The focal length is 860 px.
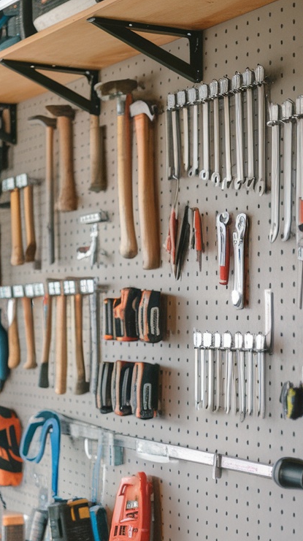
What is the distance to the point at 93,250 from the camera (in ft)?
10.8

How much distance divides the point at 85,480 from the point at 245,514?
1.00 metres

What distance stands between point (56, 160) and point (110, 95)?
2.30ft

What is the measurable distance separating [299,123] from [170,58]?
0.57 meters

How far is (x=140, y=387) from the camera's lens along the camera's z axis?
286 centimetres

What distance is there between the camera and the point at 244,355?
2.55 meters

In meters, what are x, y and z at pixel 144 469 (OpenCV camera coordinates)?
(-0.02, 0.70, 2.99)

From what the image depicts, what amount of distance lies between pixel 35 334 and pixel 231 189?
1483 millimetres

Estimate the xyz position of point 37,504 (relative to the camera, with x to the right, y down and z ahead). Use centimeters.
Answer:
(-50, 103, 371)

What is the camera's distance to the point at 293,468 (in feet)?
7.21

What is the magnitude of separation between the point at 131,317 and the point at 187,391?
333mm

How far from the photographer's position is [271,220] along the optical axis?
2444 mm

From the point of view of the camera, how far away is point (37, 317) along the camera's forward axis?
12.4ft

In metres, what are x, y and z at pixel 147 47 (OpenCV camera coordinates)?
(-0.01, -0.69, 2.71)

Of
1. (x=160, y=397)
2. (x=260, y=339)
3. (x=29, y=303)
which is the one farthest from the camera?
(x=29, y=303)

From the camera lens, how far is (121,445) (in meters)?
3.10

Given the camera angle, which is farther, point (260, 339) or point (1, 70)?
point (1, 70)

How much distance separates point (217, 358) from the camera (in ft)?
8.72

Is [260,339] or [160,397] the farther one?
[160,397]

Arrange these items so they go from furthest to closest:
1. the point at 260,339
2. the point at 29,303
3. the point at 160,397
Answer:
1. the point at 29,303
2. the point at 160,397
3. the point at 260,339

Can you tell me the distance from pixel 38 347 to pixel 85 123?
101 centimetres

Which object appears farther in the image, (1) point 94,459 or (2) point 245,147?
(1) point 94,459

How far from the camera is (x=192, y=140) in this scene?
2787 millimetres
